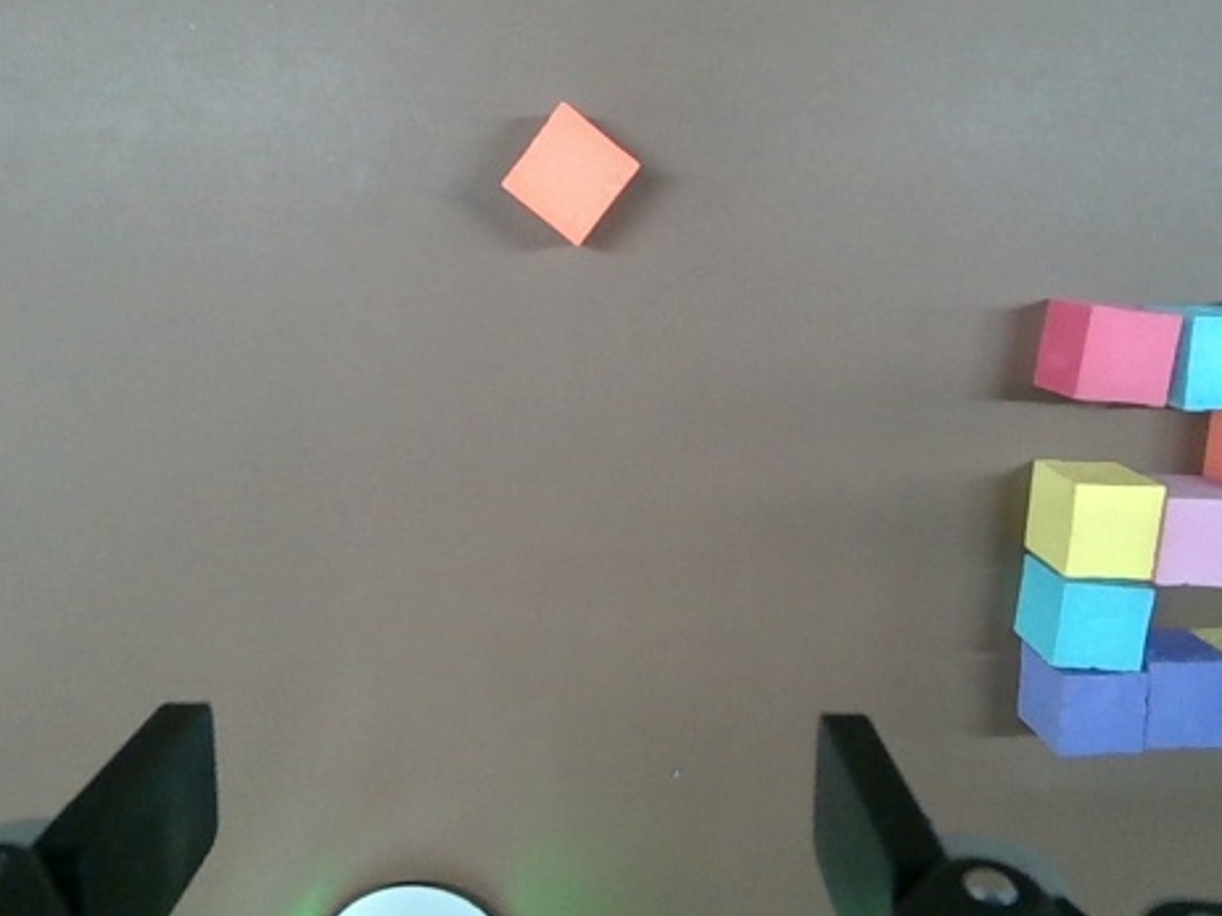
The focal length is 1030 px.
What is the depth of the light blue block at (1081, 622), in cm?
69.8
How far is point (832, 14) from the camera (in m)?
0.658
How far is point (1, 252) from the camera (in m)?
0.668
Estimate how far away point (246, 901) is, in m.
0.750
